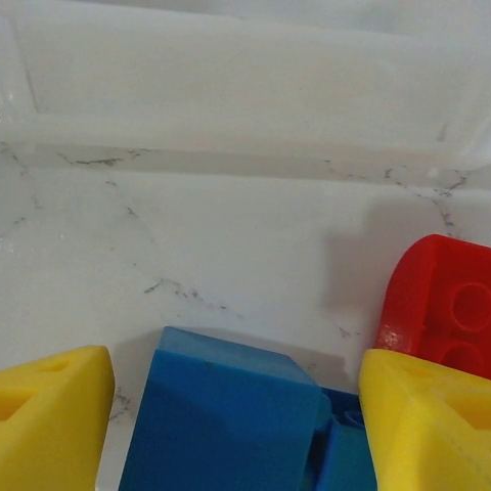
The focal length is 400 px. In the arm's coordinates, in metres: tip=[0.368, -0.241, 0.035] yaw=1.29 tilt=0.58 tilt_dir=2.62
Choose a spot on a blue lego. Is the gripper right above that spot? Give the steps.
Blue lego: pixel (214, 409)
Where the gripper would land: (236, 368)
Error right in the picture ~ -0.005 m
Error up in the picture ~ -0.007 m
Picture right, in the arm's axes = (cos(yaw), sin(yaw)) = (cos(1.29), sin(1.29)) = (0.277, 0.961)
Picture up, in the arm's axes = (-sin(yaw), cos(yaw)) = (-0.961, 0.277)
Move = error right * picture right + error up * picture up = -0.005 * (0.277, 0.961) + (-0.007) * (-0.961, 0.277) = (0.005, -0.007) m
Goal = tip + move = (0.368, -0.241) + (0.005, -0.007) = (0.373, -0.248) m
Length of the move = sqrt(0.005**2 + (-0.007)**2) = 0.009 m
Lined up (within 0.02 m)? 0.009 < 0.02, so yes
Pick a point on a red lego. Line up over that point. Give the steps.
Red lego: pixel (464, 308)
Where the gripper would land: (236, 368)
Error right in the picture ~ 0.061 m
Error up in the picture ~ 0.013 m
Picture right, in the arm's axes = (cos(yaw), sin(yaw)) = (cos(1.29), sin(1.29)) = (0.277, 0.961)
Picture up, in the arm's axes = (-sin(yaw), cos(yaw)) = (-0.961, 0.277)
Move = error right * picture right + error up * picture up = 0.061 * (0.277, 0.961) + 0.013 * (-0.961, 0.277) = (0.004, 0.062) m
Goal = tip + move = (0.368, -0.241) + (0.004, 0.062) = (0.372, -0.179) m
Length of the move = sqrt(0.004**2 + 0.062**2) = 0.062 m
Already lined up (within 0.02 m)? 0.062 >= 0.02, so no
